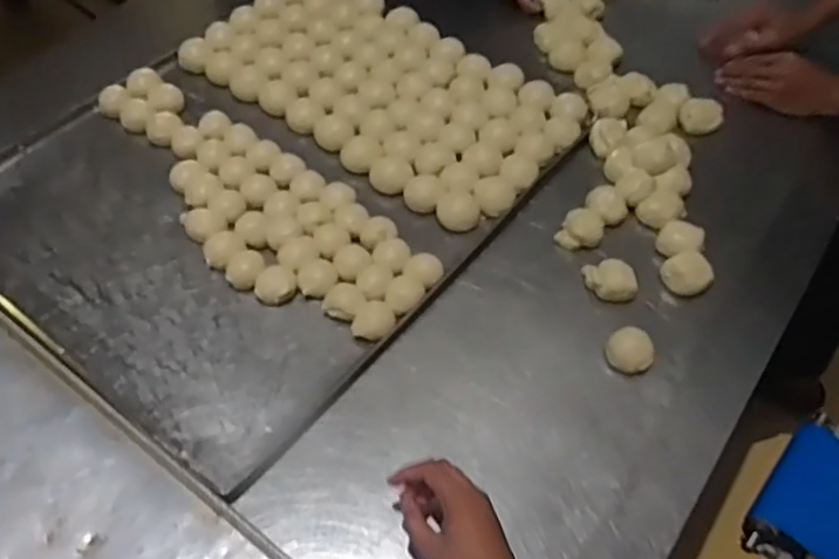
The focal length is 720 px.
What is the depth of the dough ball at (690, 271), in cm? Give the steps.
Endpoints: (659, 273), (714, 273)
Actual size ≈ 6.5 cm
Size in the image = 714 − 659 = 55 px
Depth = focal length × actual size / size in the image = 720 × 6.5 / 55 = 85.1 cm
